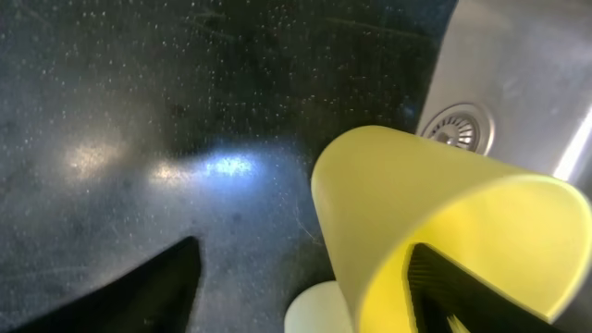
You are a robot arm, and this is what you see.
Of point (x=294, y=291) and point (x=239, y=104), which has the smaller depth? Point (x=239, y=104).
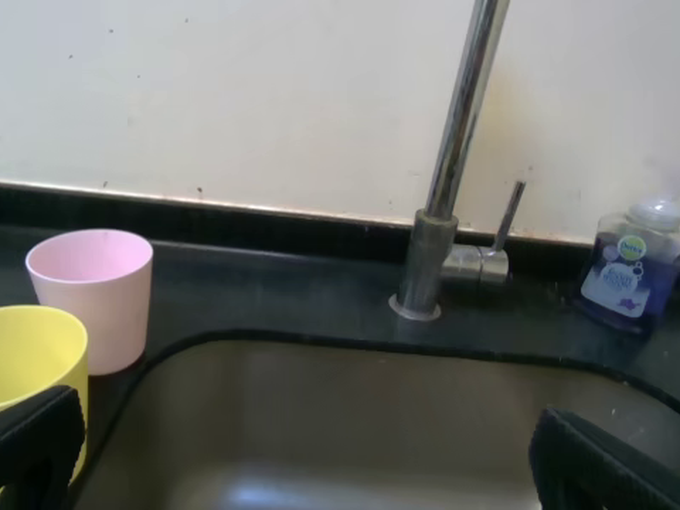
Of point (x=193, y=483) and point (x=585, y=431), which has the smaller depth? Point (x=585, y=431).
